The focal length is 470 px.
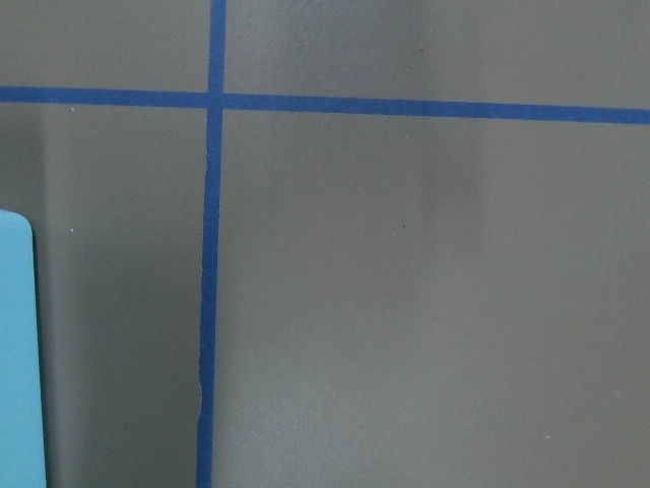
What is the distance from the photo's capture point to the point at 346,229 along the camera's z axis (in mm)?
311

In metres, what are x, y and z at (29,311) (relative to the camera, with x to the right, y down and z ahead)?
(-0.183, 0.042, 0.293)

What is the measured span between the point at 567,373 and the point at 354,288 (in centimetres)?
15.6

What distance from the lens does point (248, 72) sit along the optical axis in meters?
0.308

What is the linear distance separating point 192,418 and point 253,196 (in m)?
0.150

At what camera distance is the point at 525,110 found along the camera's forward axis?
31.5 cm

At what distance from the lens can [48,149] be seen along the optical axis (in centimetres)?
30.2

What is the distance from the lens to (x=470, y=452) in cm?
31.6

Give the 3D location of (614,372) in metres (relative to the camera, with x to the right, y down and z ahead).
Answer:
(0.199, 0.088, 0.321)

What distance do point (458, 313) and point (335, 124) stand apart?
150 millimetres

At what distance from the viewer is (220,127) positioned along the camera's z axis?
30.7 cm

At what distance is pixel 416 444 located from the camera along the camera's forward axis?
314 mm

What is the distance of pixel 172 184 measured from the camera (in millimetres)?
306

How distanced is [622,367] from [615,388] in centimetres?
1.5

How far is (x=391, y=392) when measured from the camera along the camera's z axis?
1.028 feet

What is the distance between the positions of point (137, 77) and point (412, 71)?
7.08 inches

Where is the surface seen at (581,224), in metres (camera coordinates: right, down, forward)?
(0.175, -0.013, 0.319)

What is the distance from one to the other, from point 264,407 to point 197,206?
138mm
